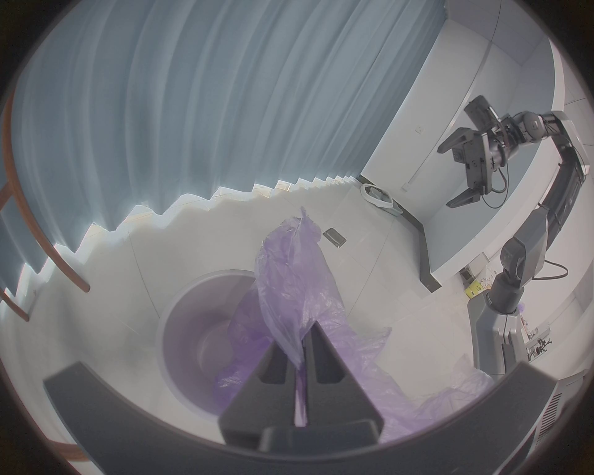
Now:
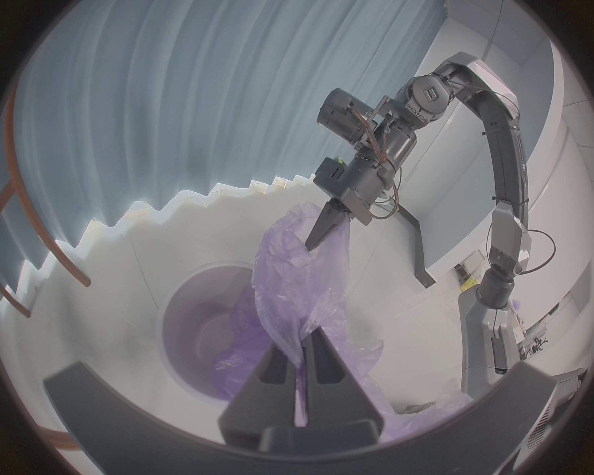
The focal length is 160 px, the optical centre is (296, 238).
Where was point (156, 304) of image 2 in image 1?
[157, 311]
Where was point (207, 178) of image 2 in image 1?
[209, 182]
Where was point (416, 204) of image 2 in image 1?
[420, 207]
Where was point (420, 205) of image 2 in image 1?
[424, 208]
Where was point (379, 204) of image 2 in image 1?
[382, 207]
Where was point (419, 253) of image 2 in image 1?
[424, 257]
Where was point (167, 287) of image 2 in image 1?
[168, 293]
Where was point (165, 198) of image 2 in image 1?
[166, 202]
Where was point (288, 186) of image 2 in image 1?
[291, 189]
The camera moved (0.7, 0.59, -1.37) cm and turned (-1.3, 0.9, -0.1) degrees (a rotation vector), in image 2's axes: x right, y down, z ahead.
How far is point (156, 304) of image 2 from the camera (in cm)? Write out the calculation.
Same point in image 1: (157, 311)
Lens distortion: too large to triangulate
Depth by eye ≈ 34.4 cm
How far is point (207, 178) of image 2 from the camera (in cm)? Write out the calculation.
Same point in image 1: (209, 182)
Lens distortion: too large to triangulate
Depth by eye ≈ 61.6 cm
